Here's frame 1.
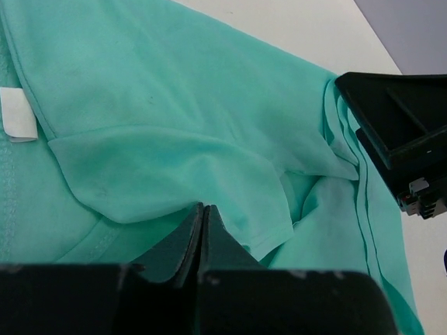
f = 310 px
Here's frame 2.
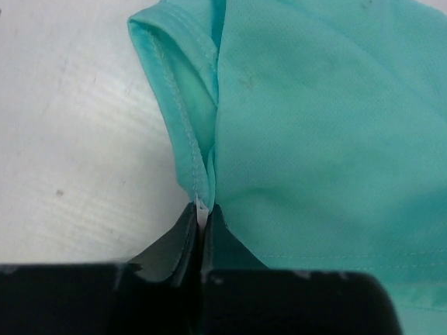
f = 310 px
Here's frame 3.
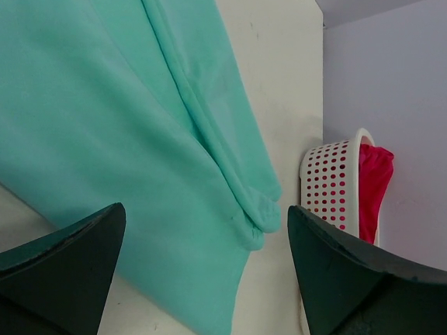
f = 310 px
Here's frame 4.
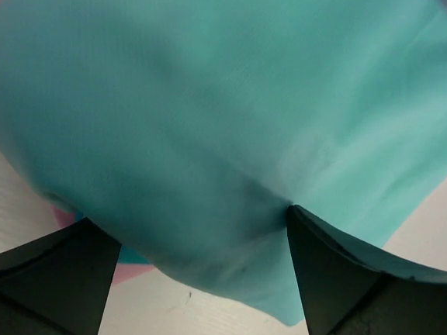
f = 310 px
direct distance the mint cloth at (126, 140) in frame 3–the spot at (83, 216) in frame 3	0.058 m
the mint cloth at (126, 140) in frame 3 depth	0.207 m
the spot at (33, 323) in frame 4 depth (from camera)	0.074 m
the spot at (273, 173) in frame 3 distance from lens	0.359 m
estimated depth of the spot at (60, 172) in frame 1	0.169 m
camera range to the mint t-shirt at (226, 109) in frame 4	0.147 m
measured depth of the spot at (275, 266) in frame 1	0.248 m
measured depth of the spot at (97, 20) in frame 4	0.118 m
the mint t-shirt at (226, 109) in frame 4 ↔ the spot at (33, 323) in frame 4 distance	0.111 m
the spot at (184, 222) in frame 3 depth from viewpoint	0.253 m
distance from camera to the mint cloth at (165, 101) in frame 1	0.216 m
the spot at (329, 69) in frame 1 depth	0.381 m
